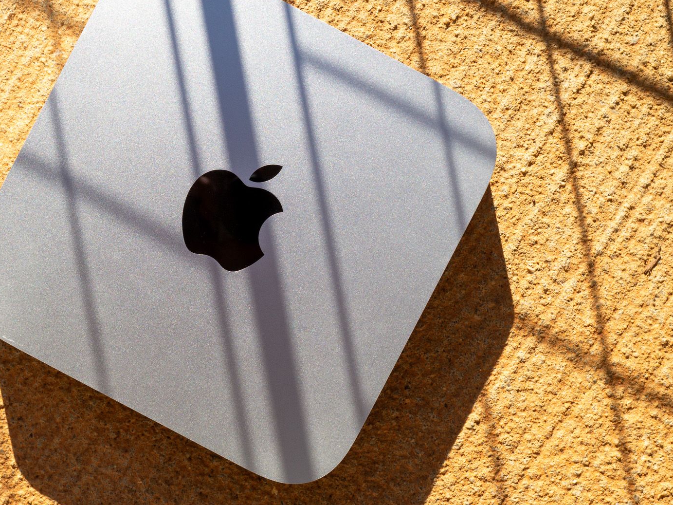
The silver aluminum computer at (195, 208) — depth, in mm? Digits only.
409
